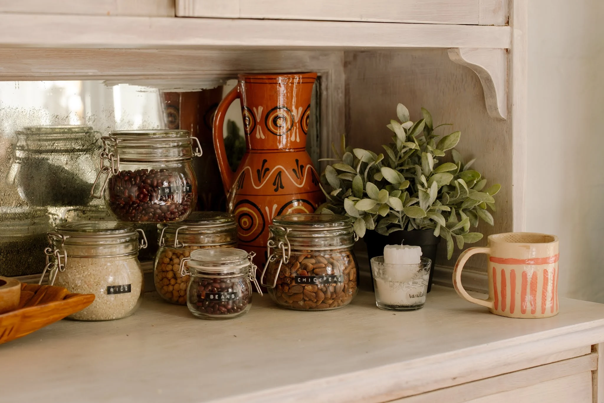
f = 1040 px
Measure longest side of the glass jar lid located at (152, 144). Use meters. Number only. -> 0.12
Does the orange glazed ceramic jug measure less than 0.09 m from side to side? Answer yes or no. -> No.
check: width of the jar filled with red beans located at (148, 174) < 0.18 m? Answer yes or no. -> Yes.
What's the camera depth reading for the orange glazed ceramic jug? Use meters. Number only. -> 1.33
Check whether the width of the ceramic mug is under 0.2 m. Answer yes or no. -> Yes.
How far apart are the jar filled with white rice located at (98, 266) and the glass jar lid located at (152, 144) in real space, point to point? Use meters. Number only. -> 0.15
